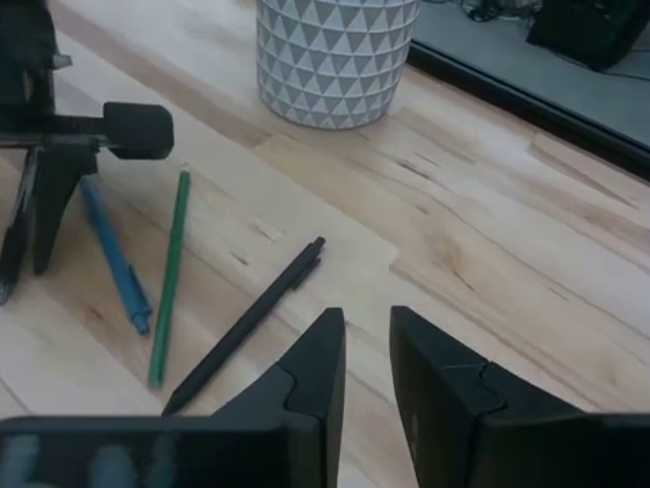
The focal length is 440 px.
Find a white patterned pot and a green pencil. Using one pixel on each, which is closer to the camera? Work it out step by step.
White patterned pot: pixel (333, 42), depth ≈ 32.3 cm
Green pencil: pixel (175, 246), depth ≈ 28.9 cm
Compare the depths: 28.9 < 32.3
Answer: green pencil
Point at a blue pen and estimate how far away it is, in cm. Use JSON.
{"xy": [138, 309], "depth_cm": 25.6}
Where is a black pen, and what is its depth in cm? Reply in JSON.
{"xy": [306, 262], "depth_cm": 28.8}
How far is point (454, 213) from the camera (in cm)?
34.4
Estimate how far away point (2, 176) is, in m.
0.313
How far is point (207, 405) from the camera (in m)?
0.231
